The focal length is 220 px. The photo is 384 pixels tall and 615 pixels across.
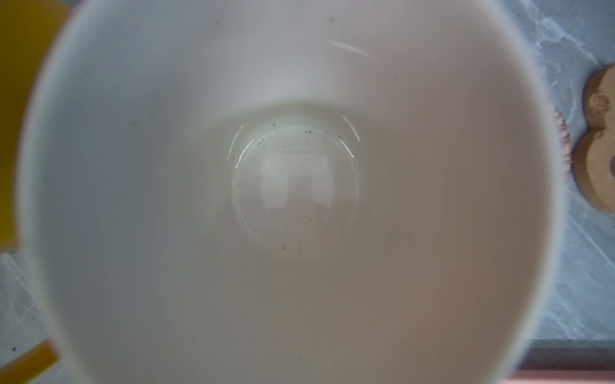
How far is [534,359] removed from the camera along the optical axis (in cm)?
13.7

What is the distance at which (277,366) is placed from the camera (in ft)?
0.188

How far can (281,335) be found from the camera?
0.065 meters

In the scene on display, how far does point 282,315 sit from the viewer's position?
0.239 feet

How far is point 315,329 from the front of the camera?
0.067 m

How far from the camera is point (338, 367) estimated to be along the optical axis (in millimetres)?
59

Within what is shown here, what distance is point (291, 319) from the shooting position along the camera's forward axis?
0.071 metres

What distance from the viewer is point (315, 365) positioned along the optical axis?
0.058 metres

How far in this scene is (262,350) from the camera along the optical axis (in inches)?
2.55
